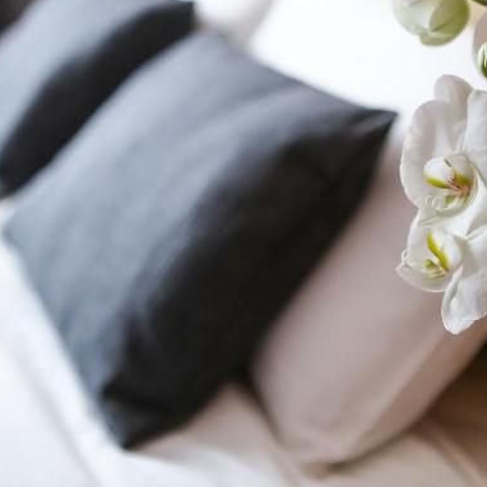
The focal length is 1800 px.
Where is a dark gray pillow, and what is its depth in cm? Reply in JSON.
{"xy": [190, 226], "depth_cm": 152.7}
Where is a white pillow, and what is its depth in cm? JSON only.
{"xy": [356, 288], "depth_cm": 151.2}
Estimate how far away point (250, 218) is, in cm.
151.2
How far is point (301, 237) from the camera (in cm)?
153.4
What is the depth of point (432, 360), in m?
1.487
